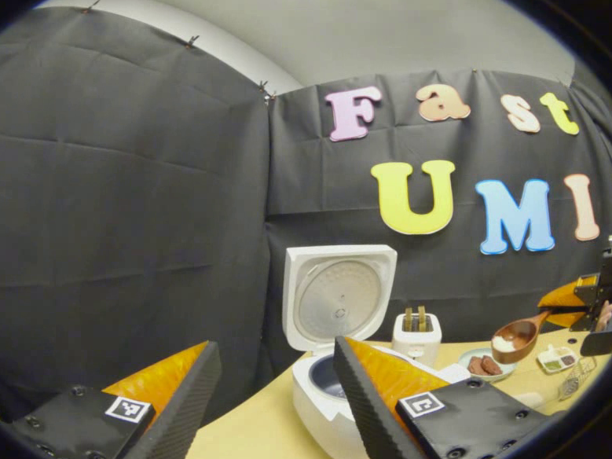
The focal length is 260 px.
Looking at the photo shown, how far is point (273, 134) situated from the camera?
1372 mm

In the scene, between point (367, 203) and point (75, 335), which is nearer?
point (75, 335)

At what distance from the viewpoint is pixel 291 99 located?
136.7 cm

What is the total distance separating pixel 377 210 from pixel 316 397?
2.732 feet

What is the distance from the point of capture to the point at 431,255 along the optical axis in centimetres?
90.3

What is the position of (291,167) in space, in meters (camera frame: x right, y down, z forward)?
(-0.068, -0.369, 1.267)

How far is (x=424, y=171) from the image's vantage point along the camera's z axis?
940 millimetres

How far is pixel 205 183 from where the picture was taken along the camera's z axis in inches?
36.50

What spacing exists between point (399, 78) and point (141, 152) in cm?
127.7

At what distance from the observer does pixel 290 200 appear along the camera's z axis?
1231mm

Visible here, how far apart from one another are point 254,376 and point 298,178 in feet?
3.829

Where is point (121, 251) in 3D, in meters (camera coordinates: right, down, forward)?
(-0.542, 0.075, 0.593)

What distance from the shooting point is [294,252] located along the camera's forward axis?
477 millimetres

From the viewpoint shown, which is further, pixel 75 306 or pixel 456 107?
pixel 456 107

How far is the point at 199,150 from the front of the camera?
2.953ft

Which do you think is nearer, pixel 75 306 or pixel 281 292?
pixel 75 306

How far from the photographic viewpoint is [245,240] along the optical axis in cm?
111.3

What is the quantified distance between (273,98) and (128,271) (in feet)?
4.739

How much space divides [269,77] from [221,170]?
2368mm

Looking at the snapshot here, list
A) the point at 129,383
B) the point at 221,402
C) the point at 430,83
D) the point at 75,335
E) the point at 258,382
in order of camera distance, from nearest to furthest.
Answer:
1. the point at 129,383
2. the point at 75,335
3. the point at 221,402
4. the point at 430,83
5. the point at 258,382

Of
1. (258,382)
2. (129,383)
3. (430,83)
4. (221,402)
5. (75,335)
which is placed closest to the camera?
(129,383)

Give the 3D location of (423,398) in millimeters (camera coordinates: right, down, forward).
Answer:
(49, 73, 68)

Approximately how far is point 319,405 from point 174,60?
4.571 feet
